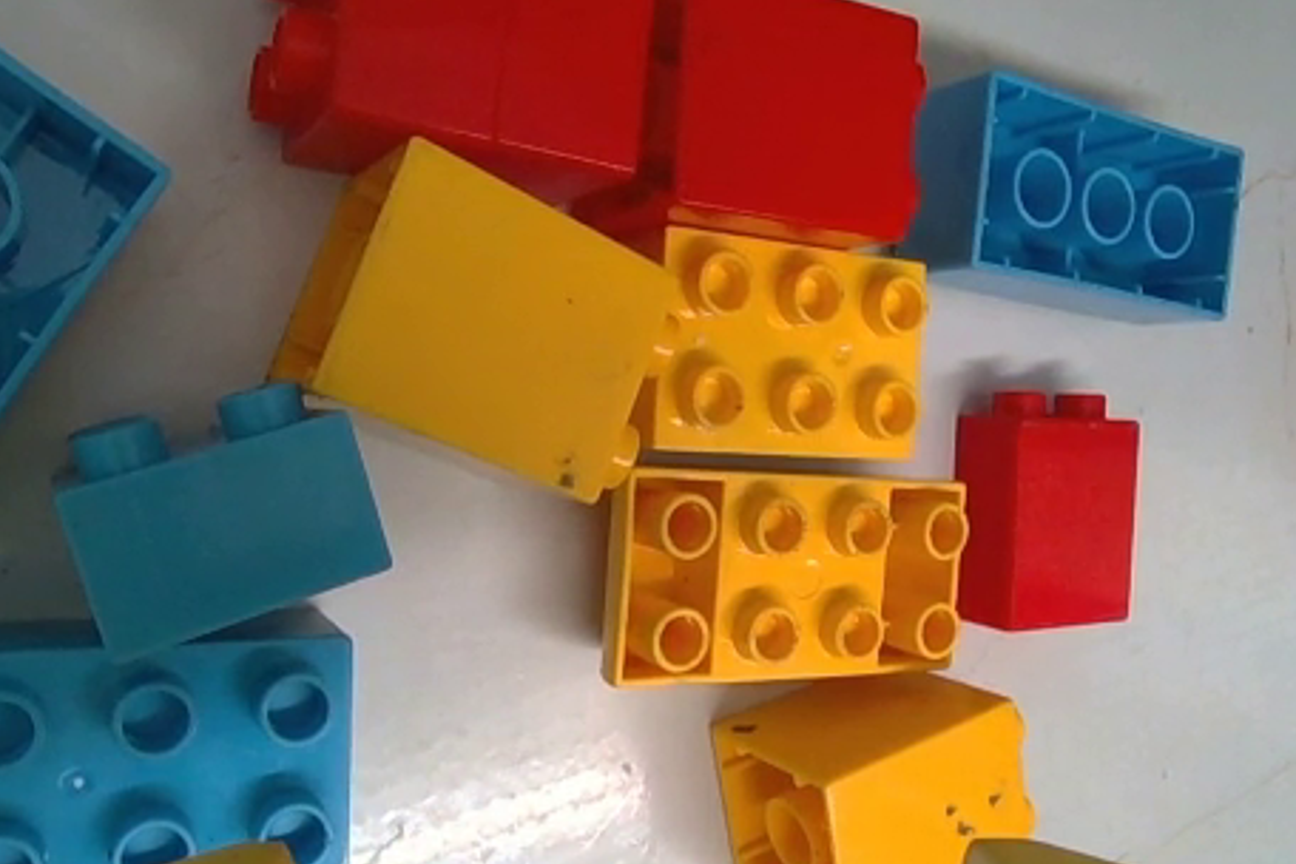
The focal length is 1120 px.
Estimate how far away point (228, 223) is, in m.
0.15
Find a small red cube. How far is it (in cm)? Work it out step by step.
Position in the image: (1044, 510)
Edges: (1047, 393), (1047, 626)
Apparent size = 626 − 393 = 233 px
Physical size ≈ 4.2 cm
Distance = focal length × physical size / apparent size = 1120 × 4.2 / 233 = 20.2 cm
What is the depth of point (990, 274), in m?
0.18
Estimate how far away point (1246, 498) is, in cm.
24.9
